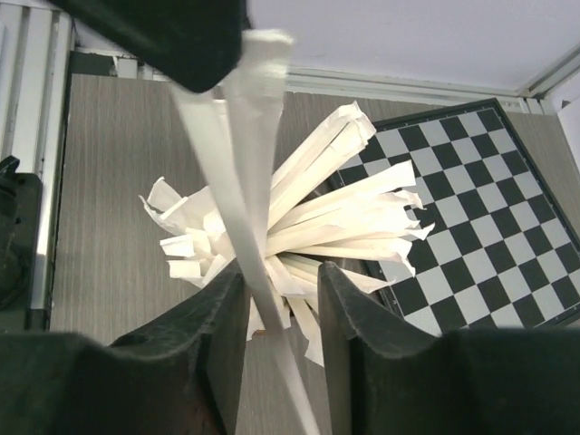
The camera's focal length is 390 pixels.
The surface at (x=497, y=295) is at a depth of 46 centimetres.
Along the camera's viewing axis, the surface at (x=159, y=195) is 19 centimetres out.
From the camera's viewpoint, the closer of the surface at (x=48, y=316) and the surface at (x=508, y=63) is the surface at (x=48, y=316).
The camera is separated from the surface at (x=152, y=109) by 45 centimetres.
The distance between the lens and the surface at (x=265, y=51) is 9 centimetres.
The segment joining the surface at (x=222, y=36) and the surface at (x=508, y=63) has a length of 69 centimetres.
